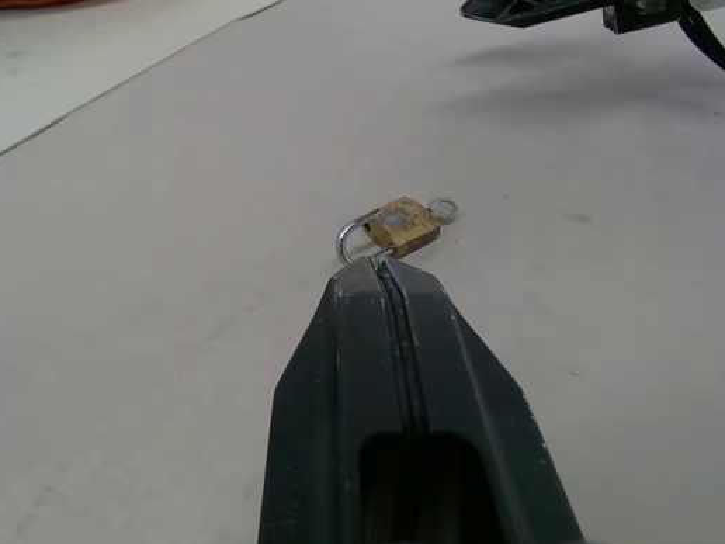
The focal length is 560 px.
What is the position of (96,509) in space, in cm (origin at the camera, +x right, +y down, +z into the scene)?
(-6.7, 6.0, 13.7)

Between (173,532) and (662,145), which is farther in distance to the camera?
(662,145)

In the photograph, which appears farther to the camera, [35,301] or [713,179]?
[713,179]

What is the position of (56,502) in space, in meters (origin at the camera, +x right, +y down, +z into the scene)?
(-0.078, 0.059, 0.138)

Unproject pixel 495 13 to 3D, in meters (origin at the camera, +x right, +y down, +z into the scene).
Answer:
(0.068, -0.133, 0.279)

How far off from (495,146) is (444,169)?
0.03m

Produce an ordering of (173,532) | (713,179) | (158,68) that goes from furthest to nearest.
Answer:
(158,68), (713,179), (173,532)

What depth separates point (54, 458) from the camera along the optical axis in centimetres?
14.6

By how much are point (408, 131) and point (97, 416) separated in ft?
0.61

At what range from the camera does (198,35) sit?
355 millimetres

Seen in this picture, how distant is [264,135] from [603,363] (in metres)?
0.18

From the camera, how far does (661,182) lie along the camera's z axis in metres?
0.23

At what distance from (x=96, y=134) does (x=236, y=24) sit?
154mm

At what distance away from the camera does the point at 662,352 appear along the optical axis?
0.17 m

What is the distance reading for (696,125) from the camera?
0.26 meters

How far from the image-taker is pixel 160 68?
12.67 inches

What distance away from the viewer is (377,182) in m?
0.24

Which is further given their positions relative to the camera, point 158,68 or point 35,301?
point 158,68

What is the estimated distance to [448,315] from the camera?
73mm

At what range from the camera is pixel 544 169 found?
0.793 feet

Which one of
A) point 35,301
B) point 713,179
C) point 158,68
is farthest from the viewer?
point 158,68

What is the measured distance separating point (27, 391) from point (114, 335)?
0.03m

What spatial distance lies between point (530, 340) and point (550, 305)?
1.7 centimetres
